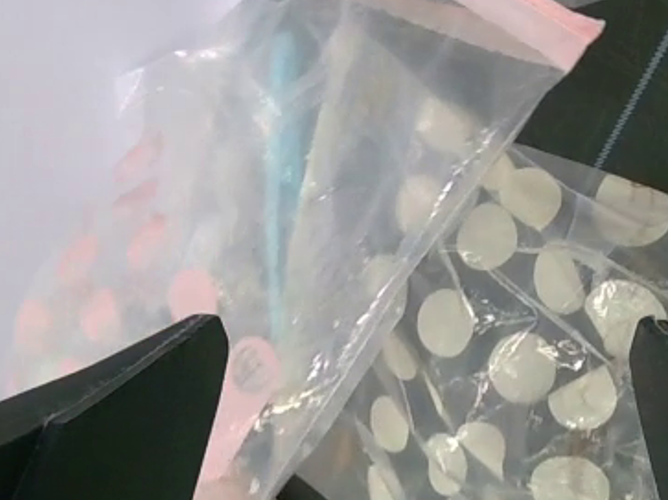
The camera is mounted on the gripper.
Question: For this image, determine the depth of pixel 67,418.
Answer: 9.4 cm

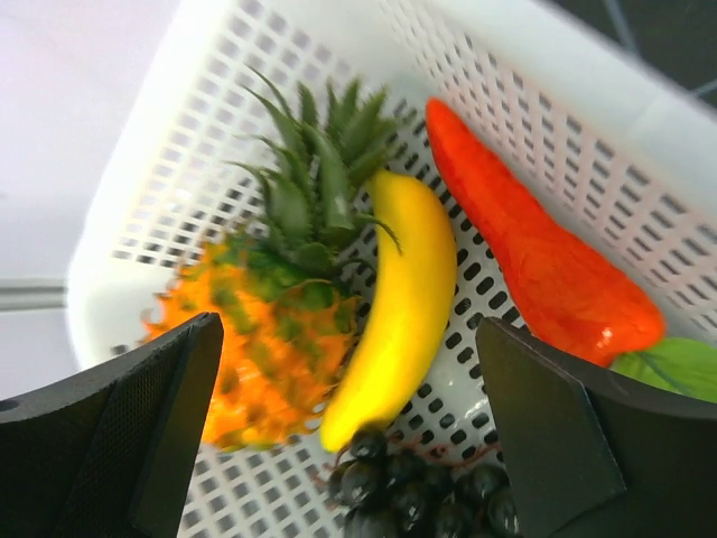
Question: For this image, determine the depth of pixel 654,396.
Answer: 7.9 cm

